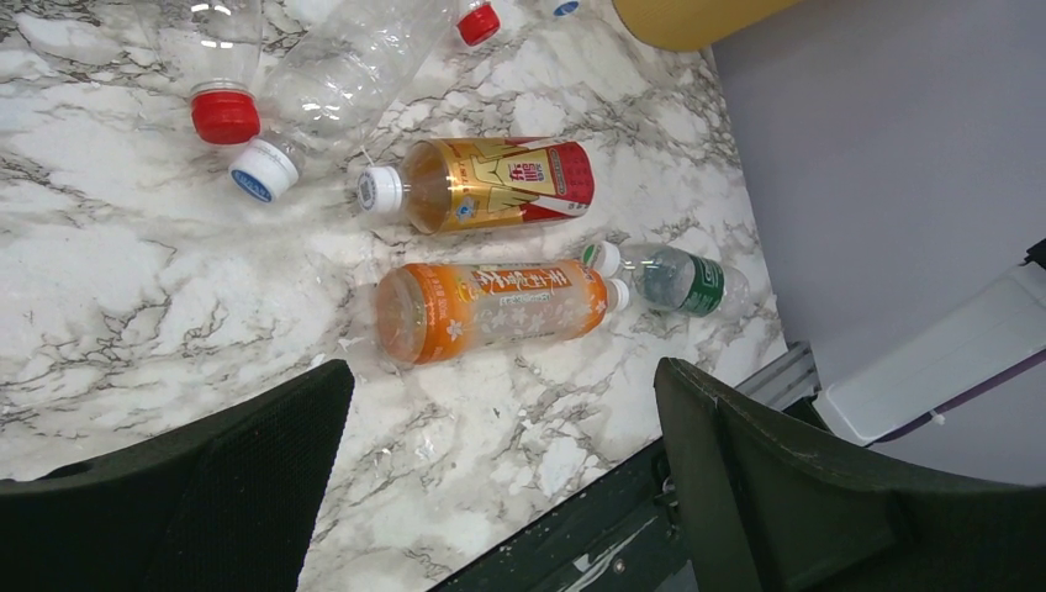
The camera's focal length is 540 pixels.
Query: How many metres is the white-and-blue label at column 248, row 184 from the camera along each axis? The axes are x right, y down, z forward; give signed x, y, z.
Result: (-0.155, -0.065, 0.294)
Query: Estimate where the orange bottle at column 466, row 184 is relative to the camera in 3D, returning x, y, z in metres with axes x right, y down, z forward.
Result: (-0.040, -0.077, 0.349)
